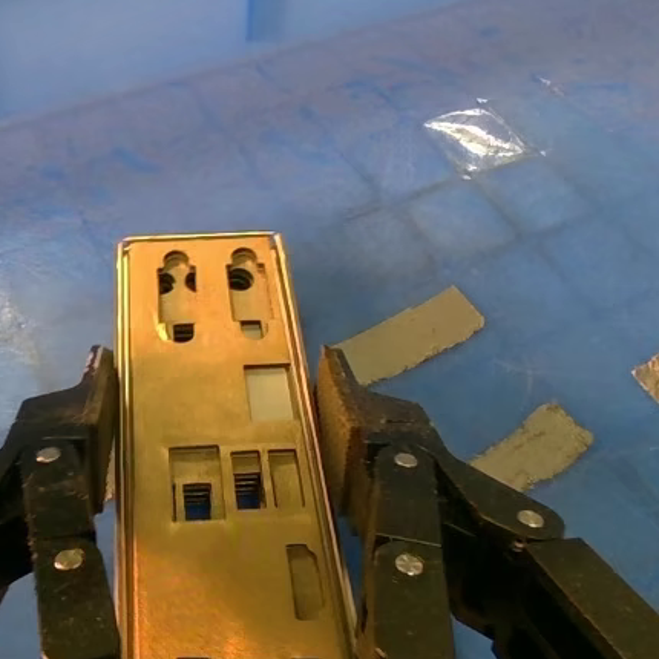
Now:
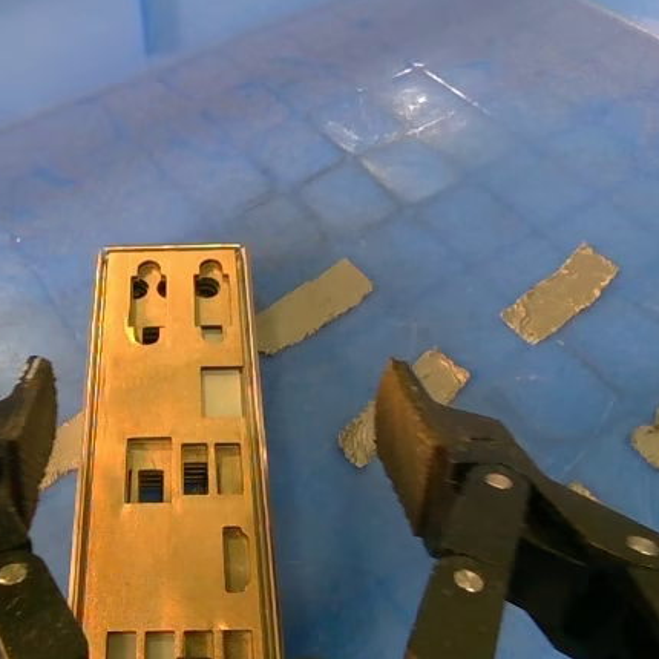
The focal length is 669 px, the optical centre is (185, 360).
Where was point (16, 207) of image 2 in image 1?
[92, 189]
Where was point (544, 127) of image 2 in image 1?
out of view
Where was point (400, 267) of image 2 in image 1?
[517, 303]
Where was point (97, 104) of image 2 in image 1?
[189, 88]
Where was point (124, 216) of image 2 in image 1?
[209, 212]
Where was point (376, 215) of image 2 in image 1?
[491, 241]
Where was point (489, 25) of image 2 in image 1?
[629, 45]
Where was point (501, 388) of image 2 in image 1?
[631, 458]
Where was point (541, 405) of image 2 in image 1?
out of view
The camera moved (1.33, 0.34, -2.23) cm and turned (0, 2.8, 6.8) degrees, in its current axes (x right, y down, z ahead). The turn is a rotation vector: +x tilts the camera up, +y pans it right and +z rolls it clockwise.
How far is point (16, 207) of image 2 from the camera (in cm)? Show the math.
Same point in image 1: (92, 189)
Lens distortion: small
With the camera's turn undone = (92, 189) rotated by (0, -2.8, -6.8) degrees = (39, 202)
Disparity in x = 39 - 16 = 23 px
Pixels from centre = 39 - 185 = -146 px
Depth = (focal length · move right - pixels from centre · move ahead) / disparity = (669 · 1.33 - (-146) · (-2.23)) / 23 = (889.77 - 325.58) / 23 = 564.19 / 23 = 24.5 cm
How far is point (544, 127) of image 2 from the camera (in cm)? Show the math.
Same point in image 1: out of view, so can't triangulate
Depth by eye ≈ 25.7 cm
